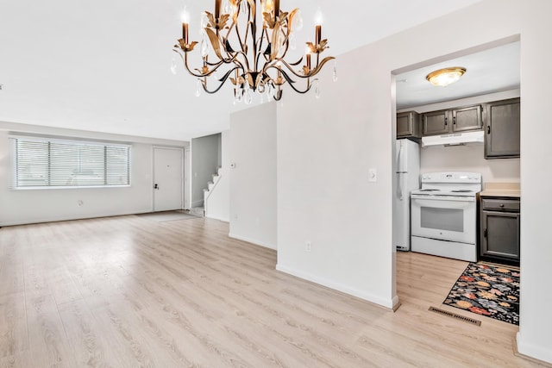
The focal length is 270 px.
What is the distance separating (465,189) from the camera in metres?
4.03

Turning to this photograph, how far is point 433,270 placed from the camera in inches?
130

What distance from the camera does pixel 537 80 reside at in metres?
1.66

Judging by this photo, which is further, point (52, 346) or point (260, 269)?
point (260, 269)

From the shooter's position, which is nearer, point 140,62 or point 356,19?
point 356,19

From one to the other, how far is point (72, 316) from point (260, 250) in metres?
2.47

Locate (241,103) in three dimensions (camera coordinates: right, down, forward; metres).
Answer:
(-0.57, -1.33, 4.41)

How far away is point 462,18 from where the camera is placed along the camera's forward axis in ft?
6.30

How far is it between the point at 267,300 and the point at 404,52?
98.6 inches

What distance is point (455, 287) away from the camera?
2.79 meters

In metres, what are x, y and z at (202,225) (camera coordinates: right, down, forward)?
(-1.75, 0.98, 6.31)

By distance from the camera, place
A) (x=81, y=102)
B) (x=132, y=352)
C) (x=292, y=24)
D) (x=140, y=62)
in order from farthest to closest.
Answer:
(x=81, y=102) > (x=140, y=62) > (x=132, y=352) > (x=292, y=24)

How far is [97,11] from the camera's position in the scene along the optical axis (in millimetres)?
1943

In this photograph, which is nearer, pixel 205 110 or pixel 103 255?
pixel 103 255

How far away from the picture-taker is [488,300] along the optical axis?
98.3 inches

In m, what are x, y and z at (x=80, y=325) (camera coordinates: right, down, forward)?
(-1.54, 1.11, 2.09)

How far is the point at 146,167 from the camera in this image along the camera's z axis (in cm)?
815

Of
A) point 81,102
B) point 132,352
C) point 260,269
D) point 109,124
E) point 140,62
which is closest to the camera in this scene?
point 132,352

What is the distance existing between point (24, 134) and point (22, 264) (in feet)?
14.1

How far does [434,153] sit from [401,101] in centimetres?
107

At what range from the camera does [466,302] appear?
247 centimetres

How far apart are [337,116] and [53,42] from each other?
2.71 metres

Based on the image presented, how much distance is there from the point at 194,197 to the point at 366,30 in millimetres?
7069
